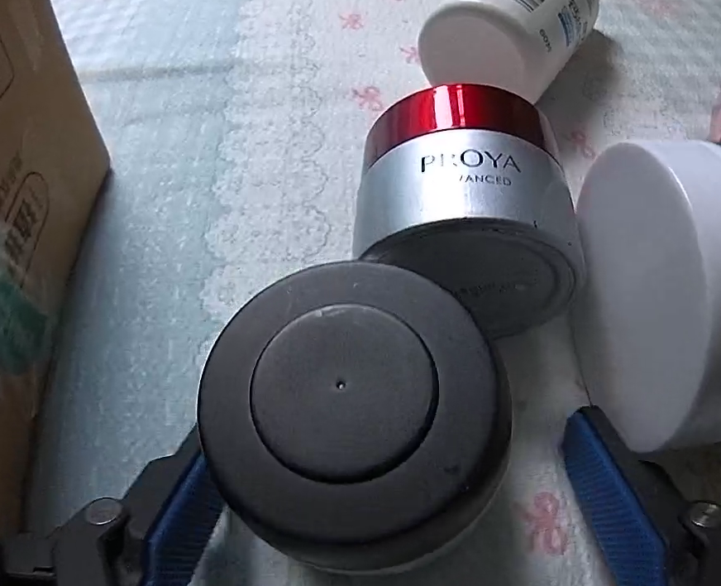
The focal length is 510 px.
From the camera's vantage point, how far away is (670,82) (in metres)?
0.179

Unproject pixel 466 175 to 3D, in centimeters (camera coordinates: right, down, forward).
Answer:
(2.0, -2.2, 9.4)

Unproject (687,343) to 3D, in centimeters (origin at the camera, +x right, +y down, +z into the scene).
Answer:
(5.3, 0.9, 7.1)

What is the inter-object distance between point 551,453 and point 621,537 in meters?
0.032

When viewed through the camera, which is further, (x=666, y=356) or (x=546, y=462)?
(x=546, y=462)

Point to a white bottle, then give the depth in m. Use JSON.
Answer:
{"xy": [509, 19], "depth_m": 0.137}

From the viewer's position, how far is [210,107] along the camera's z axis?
0.181 meters

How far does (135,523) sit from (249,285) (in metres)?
0.076

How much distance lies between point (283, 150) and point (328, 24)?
0.278ft

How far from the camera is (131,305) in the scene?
13.7cm

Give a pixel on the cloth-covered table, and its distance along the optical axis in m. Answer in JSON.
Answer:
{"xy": [241, 102], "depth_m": 0.182}

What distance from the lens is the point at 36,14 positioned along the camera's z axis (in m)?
0.109

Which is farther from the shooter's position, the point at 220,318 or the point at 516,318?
the point at 220,318

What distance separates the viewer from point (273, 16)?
21.5 centimetres

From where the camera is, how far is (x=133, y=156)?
0.562 ft

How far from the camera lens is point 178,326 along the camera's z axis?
0.434ft

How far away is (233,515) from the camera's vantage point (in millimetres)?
104

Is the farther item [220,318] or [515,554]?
[220,318]

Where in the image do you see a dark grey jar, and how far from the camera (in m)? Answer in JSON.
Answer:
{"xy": [355, 400], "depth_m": 0.073}

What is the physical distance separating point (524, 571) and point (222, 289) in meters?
0.104
